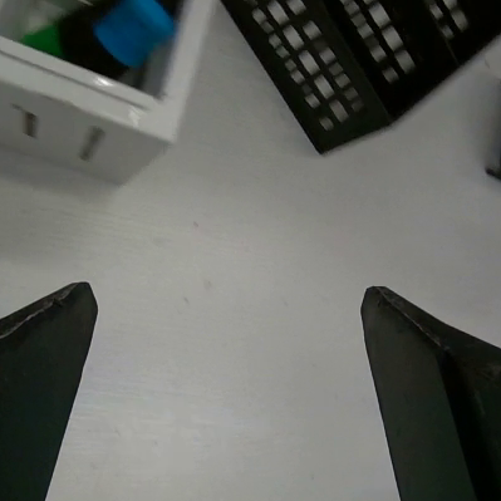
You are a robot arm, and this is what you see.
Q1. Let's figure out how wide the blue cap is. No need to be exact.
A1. The span of the blue cap from edge to edge is 36 millimeters.

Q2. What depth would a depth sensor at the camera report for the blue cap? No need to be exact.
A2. From the lens, the blue cap is about 238 millimeters away.

